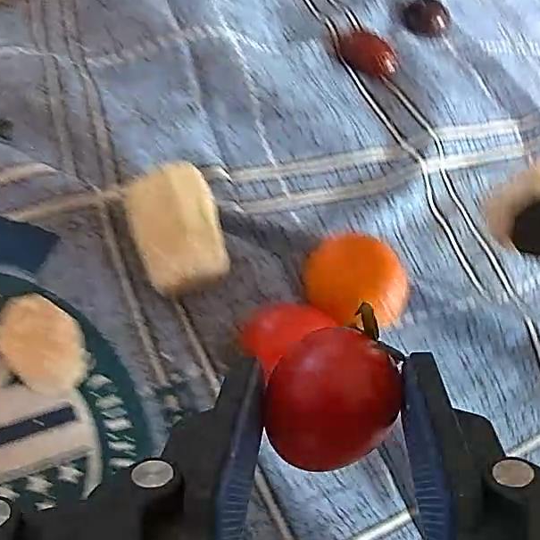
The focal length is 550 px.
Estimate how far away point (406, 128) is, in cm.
26.9
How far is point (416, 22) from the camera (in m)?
0.311
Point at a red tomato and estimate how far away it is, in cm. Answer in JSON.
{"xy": [336, 392], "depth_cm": 11.0}
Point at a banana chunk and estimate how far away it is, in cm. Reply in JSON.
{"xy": [171, 211], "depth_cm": 17.1}
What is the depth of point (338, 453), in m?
0.111
